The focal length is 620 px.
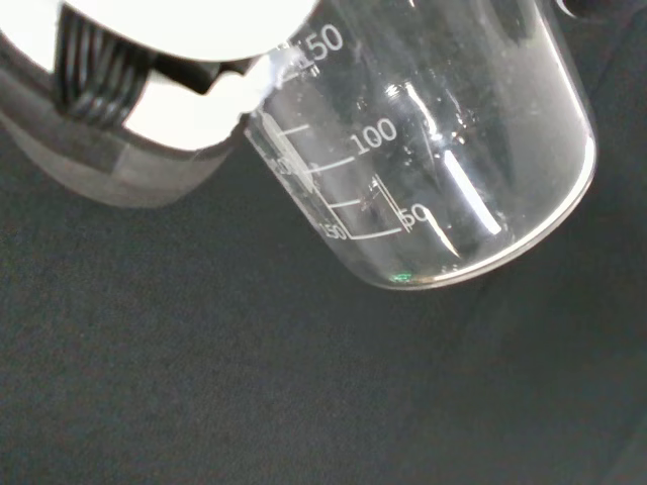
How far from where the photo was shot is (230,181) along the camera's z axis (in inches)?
11.43

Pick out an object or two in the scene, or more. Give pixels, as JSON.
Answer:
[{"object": "held beaker", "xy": [435, 141]}]

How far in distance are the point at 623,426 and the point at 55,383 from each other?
1.398ft

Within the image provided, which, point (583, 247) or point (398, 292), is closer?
point (398, 292)

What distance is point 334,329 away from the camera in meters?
0.341

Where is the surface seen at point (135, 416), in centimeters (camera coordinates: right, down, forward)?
(-9.1, 8.4, 29.9)

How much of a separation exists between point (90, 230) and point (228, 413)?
12.0cm

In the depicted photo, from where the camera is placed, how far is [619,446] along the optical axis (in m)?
0.499

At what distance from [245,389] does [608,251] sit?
0.268 m

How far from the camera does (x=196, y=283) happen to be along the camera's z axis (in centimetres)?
29.6

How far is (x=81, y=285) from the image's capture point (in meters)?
0.272

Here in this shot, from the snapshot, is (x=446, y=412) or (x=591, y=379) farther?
(x=591, y=379)

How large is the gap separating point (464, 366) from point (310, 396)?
0.359 feet

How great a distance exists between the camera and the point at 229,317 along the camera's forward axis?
1.016ft

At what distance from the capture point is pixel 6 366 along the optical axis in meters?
0.266

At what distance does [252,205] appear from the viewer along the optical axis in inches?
11.76

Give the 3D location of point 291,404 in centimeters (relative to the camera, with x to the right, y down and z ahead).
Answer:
(-1.9, 8.9, 34.0)

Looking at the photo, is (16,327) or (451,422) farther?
(451,422)
